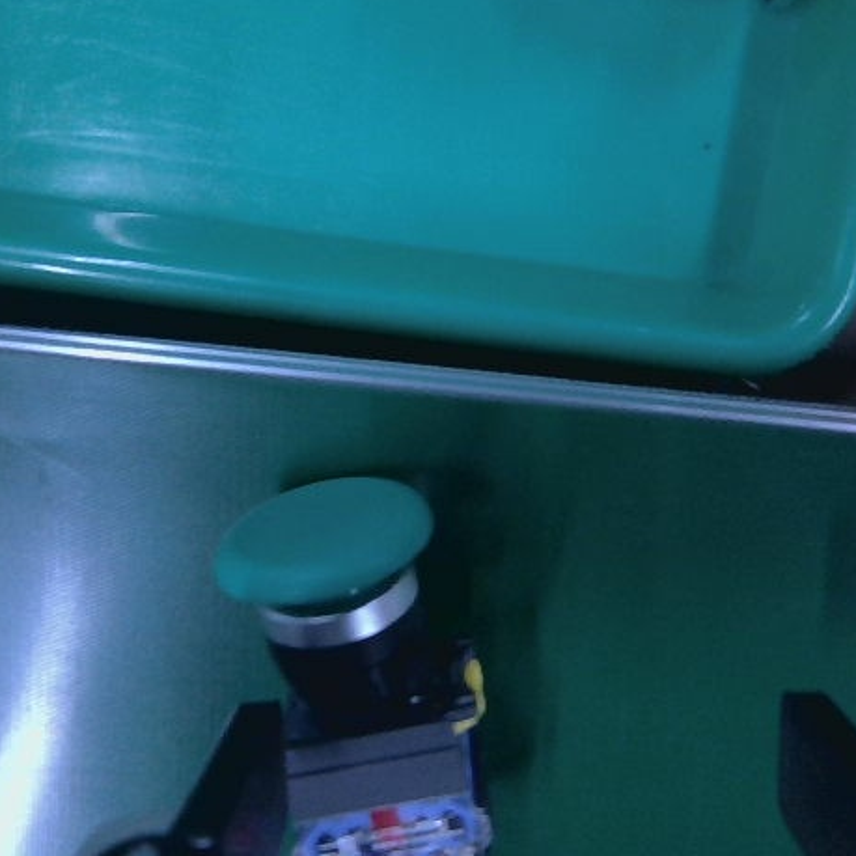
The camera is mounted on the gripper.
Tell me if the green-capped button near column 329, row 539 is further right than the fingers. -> No
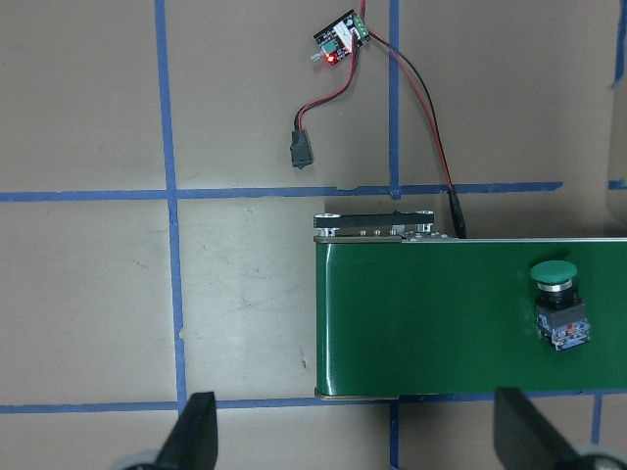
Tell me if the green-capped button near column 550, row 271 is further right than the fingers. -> Yes
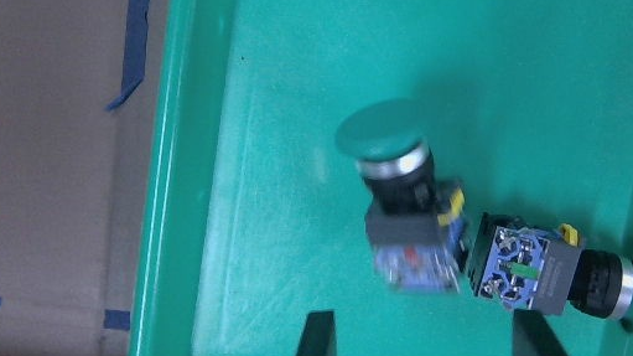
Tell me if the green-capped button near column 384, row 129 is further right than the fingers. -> No
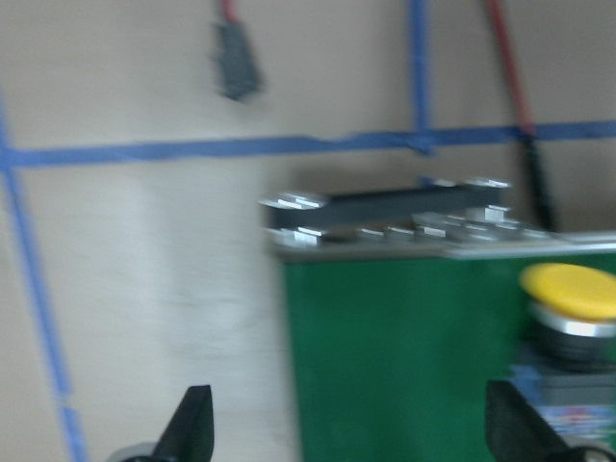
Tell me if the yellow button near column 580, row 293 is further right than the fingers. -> Yes
